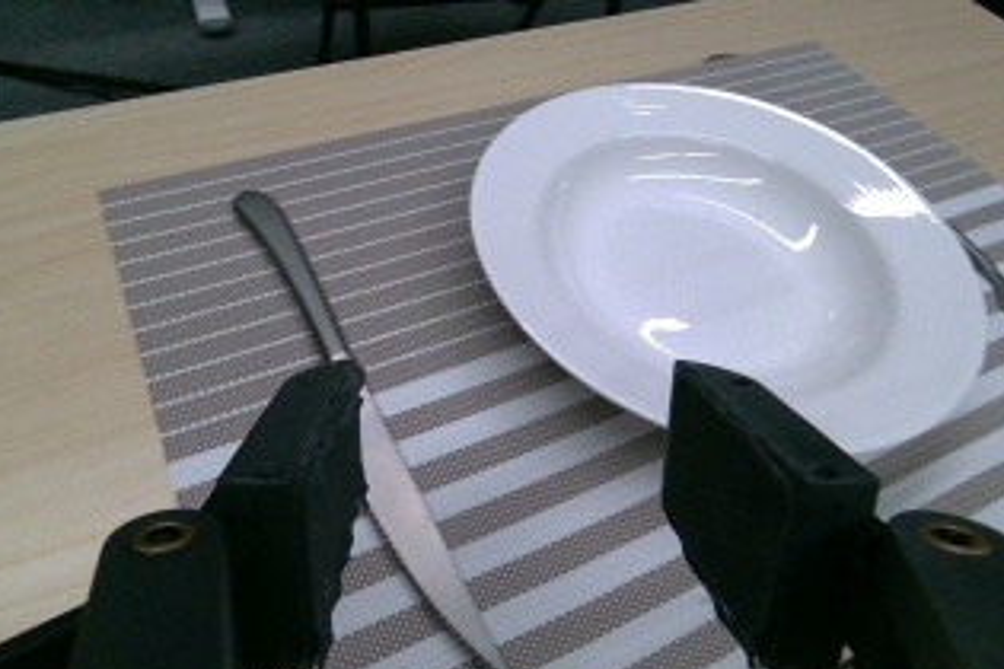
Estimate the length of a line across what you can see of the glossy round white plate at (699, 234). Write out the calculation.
Real size ≈ 20.6 cm
Opposite edges: (474, 224), (981, 300)
Size in pixels = √((981 - 474)² + (300 - 224)²) = 513 px
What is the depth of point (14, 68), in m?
1.350
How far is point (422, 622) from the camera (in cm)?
21.8
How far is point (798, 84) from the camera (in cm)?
42.5
